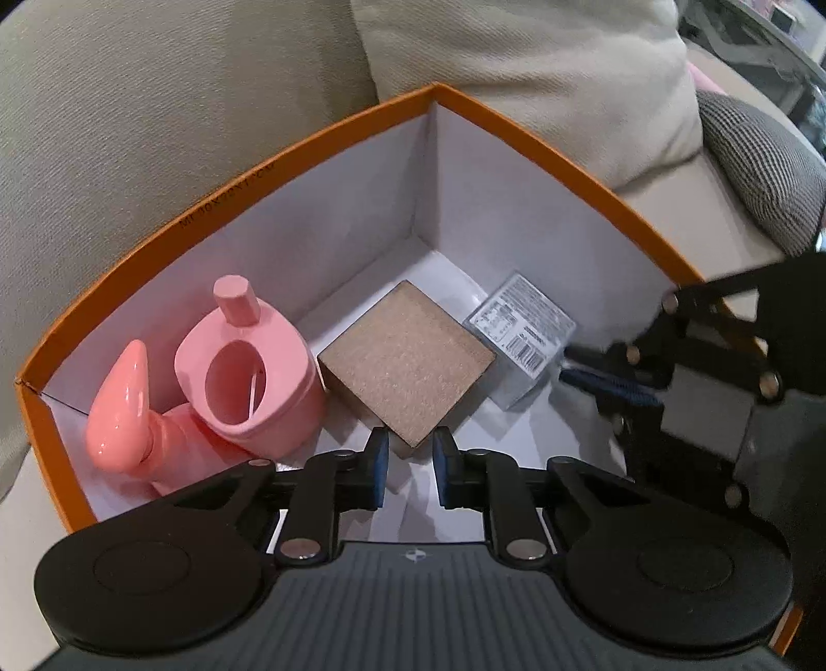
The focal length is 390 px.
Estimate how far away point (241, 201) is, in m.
0.130
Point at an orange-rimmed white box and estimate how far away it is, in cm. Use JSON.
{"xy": [310, 149], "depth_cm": 13.8}
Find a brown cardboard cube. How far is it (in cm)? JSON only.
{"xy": [408, 356], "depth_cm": 17.7}
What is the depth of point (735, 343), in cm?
9.6
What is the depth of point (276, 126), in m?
0.219
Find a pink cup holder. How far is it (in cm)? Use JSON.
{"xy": [248, 371], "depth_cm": 15.6}
